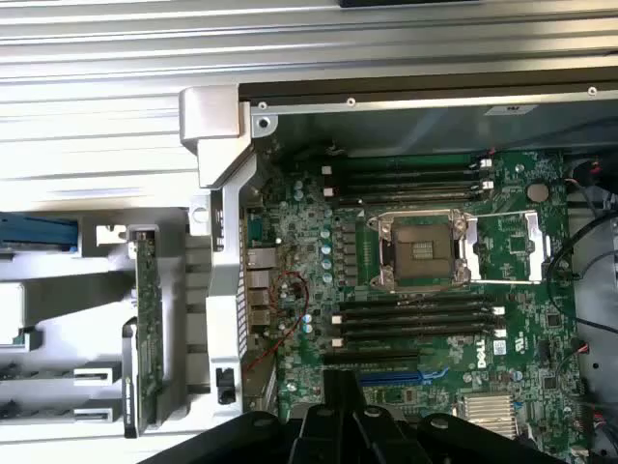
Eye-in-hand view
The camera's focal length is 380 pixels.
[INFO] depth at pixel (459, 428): 99 millimeters.
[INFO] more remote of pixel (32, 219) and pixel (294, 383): Pixel (294, 383).
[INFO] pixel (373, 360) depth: 351 millimeters.
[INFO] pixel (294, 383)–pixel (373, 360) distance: 77 millimeters.
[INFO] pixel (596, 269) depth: 359 millimeters.
